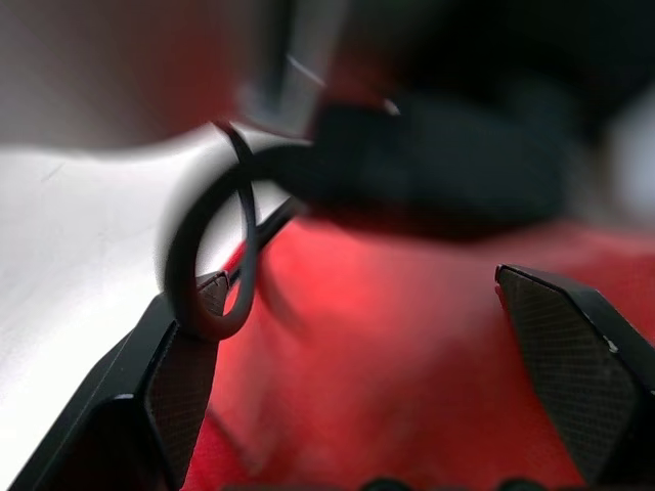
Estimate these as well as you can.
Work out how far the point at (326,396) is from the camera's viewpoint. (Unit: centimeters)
9.5 cm from the camera.

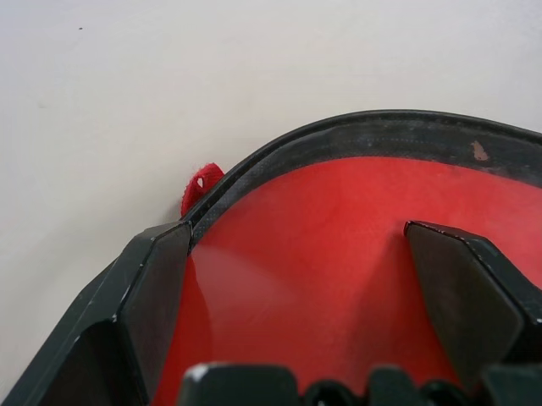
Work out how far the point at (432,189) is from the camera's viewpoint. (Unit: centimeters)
11.9 cm from the camera.

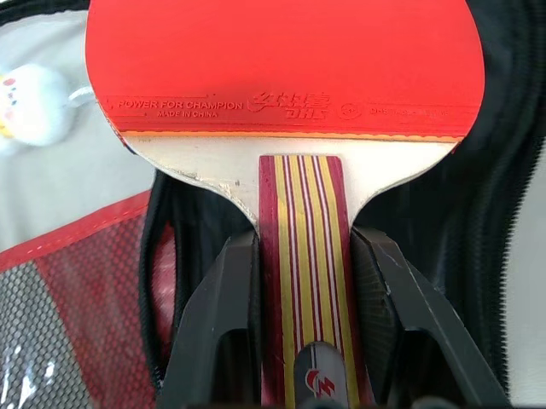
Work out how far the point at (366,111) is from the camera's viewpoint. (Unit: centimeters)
10.5 cm from the camera.

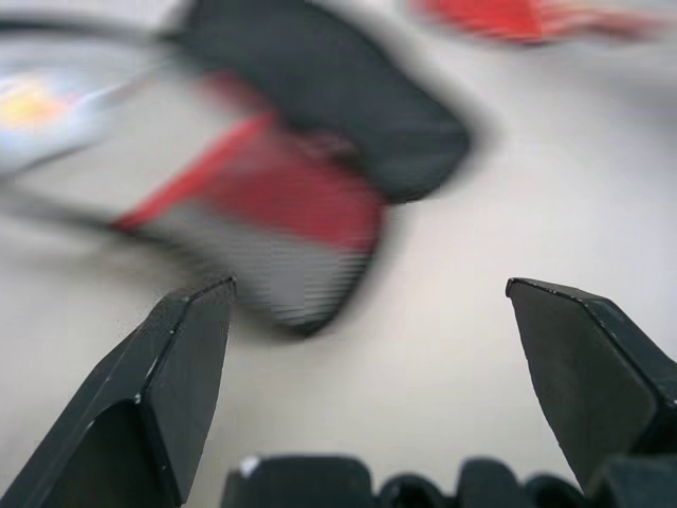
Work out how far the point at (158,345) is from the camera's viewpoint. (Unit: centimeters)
6.6 cm from the camera.

